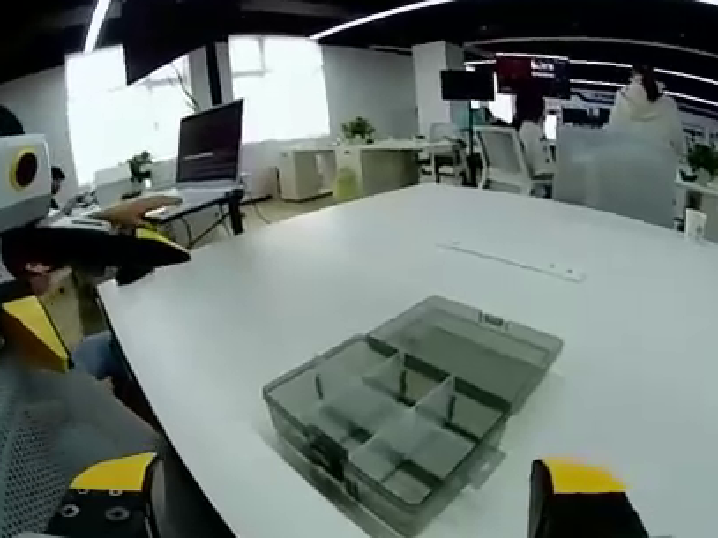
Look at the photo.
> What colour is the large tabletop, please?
White
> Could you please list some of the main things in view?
Compartment box, table, laptop, chairs, plants, people
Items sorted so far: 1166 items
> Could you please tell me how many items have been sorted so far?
So far, 1166 items have been sorted.
> I want to know how far the spot at <239, 157> is from the camera. [inches] No need to be exact.
36 inches
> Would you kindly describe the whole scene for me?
An open, see-through divided box sits on a large table in an office. Behind it are a laptop, desks, chairs, plants and a few people, with bright windows on the far side. Black and yellow gripper parts show at the bottom edge of the view.
